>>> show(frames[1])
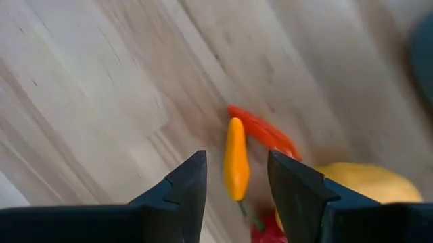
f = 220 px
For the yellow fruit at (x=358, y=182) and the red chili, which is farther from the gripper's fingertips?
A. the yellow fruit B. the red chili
A
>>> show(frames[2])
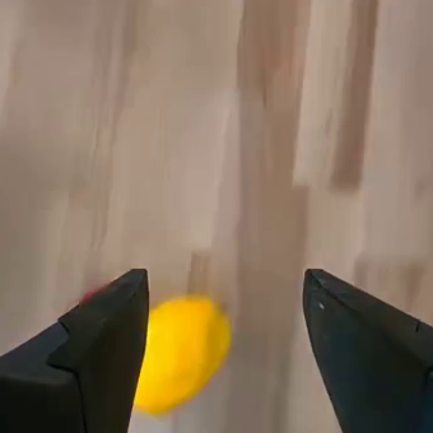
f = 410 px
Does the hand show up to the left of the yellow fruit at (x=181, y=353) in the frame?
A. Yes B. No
B
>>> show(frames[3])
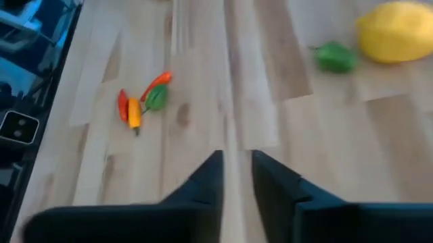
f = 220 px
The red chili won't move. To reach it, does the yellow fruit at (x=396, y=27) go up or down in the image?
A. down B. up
A
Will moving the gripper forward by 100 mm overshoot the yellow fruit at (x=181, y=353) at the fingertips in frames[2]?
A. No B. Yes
B
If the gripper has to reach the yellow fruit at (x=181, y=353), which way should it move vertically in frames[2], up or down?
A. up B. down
B
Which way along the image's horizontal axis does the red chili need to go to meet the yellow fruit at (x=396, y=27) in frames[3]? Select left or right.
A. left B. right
B
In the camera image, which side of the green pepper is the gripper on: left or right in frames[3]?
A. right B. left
B
